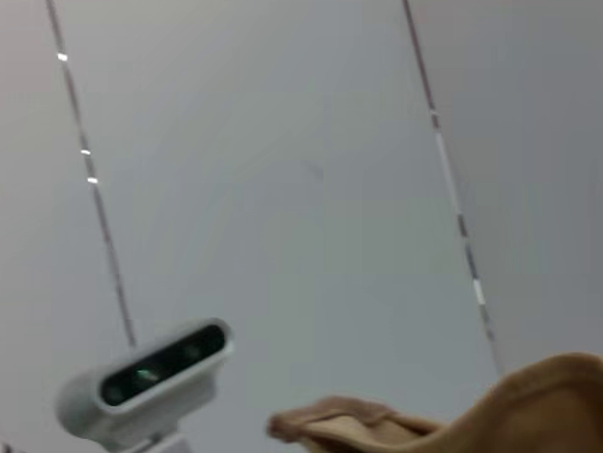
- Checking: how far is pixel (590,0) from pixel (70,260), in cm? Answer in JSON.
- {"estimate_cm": 56.2}
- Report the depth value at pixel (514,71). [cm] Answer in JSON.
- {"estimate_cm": 91.9}
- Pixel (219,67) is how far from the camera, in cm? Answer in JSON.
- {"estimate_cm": 94.5}
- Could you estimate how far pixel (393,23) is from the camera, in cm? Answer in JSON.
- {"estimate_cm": 102.5}
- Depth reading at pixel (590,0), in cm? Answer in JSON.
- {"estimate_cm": 81.1}
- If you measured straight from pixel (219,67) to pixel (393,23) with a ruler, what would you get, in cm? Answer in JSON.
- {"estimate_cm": 22.5}
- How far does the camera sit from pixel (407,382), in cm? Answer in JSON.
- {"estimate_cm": 98.7}
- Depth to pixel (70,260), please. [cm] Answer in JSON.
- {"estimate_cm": 86.8}
